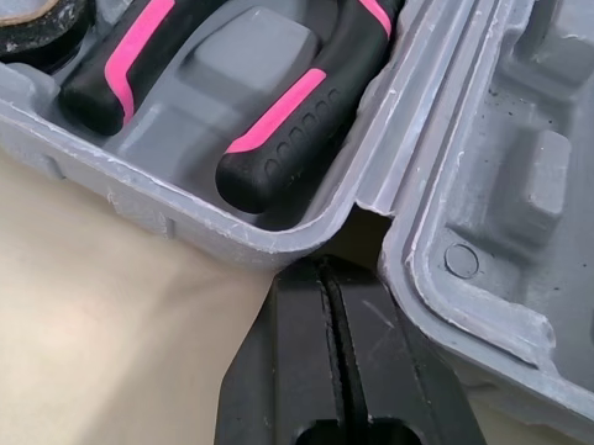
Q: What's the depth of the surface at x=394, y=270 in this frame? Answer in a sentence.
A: The distance between the lens and the surface at x=394, y=270 is 7.8 centimetres.
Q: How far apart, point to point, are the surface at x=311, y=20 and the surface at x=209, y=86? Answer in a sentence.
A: Going straight from the surface at x=311, y=20 to the surface at x=209, y=86 covers 3.6 centimetres.
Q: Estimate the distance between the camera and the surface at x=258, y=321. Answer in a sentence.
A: By my estimate, the surface at x=258, y=321 is 7.1 centimetres from the camera.
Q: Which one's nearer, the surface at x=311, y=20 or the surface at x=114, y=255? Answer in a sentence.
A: Between the surface at x=311, y=20 and the surface at x=114, y=255, the one that comes first in depth is the surface at x=114, y=255.
